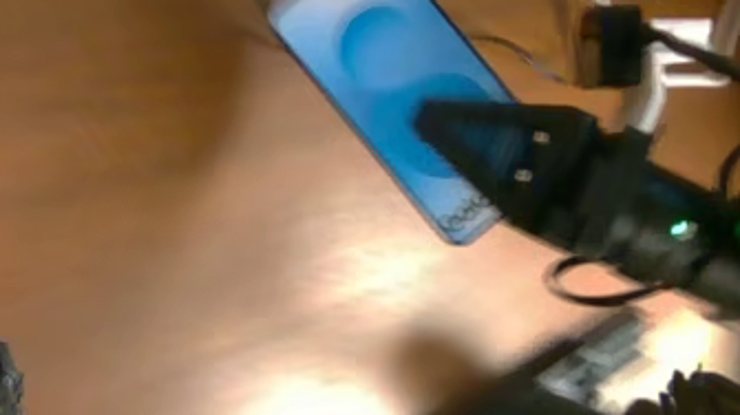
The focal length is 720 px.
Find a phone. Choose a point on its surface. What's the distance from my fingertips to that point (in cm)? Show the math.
Where the fingertips would meet: at (350, 405), depth ≈ 9.5 cm
Phone: at (367, 32), depth ≈ 36.7 cm
Forward = object depth - fingertip depth = 36.7 - 9.5 = 27.2 cm
Right of the fingertips ≈ 0.6 cm
Down from the fingertips ≈ -9.5 cm
Distance = √(forward² + right² + down²) = √(27.2² + 0.6² + (-9.5)²) = 28.8 cm
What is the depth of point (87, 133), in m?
0.401
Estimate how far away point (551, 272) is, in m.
0.682
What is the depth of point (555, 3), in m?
0.646
